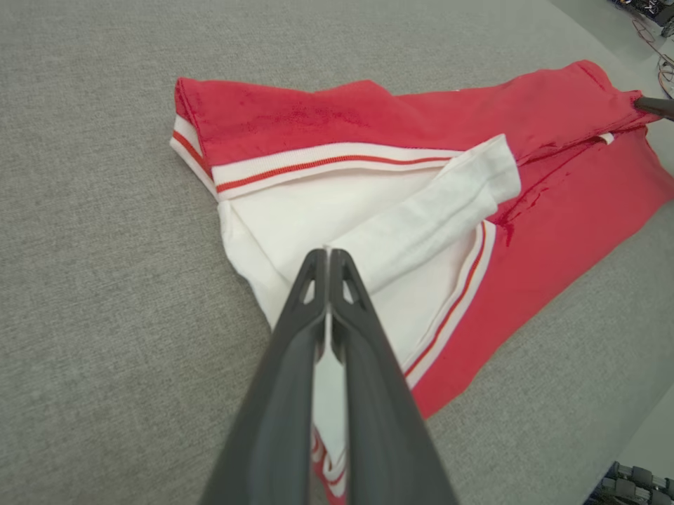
In this image, the depth of the white sleeve at pixel column 427, row 210 is roughly 15.3 cm.
Subtracting the depth of the spot at pixel column 228, row 171 from that of the spot at pixel column 538, row 359 gives 4.5 cm.
The distance from the camera to the spot at pixel column 1, row 370 is 11.6 cm.
The distance separating the spot at pixel column 415, row 38 and the spot at pixel column 312, row 120 is roughly 20.2 cm.
Relative to the camera, the spot at pixel column 87, row 418 sits at a depth of 12.1 cm.
